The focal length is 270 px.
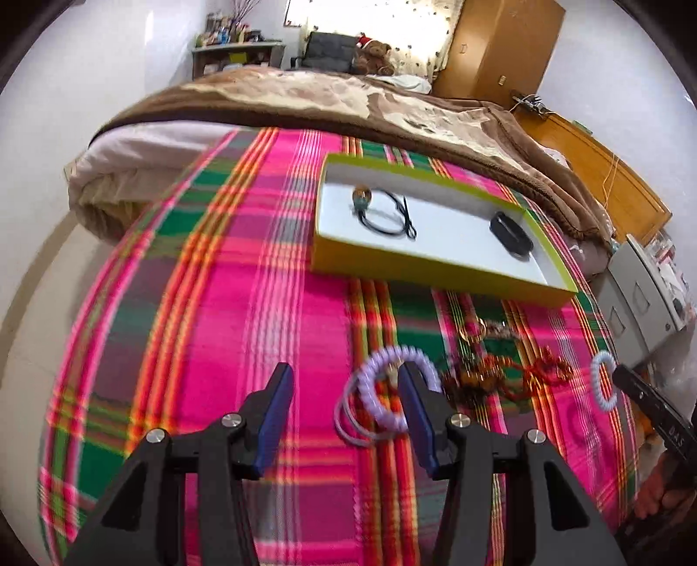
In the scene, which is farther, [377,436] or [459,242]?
[459,242]

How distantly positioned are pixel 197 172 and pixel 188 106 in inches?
14.87

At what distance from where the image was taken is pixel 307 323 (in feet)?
0.538

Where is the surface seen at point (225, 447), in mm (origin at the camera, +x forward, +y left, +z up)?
(63, 34, -42)

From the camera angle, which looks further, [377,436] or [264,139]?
[264,139]

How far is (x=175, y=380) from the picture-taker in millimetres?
123

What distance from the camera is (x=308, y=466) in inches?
4.52

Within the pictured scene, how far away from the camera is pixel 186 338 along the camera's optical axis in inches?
5.48

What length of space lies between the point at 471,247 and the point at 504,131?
4.728ft

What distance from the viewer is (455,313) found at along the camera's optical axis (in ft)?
0.641

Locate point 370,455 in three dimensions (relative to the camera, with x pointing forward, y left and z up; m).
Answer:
(0.124, -0.014, -0.082)

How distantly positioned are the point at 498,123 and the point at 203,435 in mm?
1788

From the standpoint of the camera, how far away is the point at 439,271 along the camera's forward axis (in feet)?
0.610

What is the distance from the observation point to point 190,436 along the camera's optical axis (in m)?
0.068

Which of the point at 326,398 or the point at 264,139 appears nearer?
the point at 326,398

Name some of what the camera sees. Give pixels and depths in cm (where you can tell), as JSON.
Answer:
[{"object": "plaid cloth", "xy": [244, 304], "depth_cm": 16.2}, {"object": "brown blanket", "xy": [348, 100], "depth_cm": 79.1}, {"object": "black cord pendant", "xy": [383, 209]}, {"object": "purple coil bracelet", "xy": [379, 392]}, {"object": "yellow-rimmed white tray", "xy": [418, 267], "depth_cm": 18.4}, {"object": "light-blue coil bracelet", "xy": [603, 385]}]

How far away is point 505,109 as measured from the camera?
52.11 inches

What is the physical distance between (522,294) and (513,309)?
17 mm
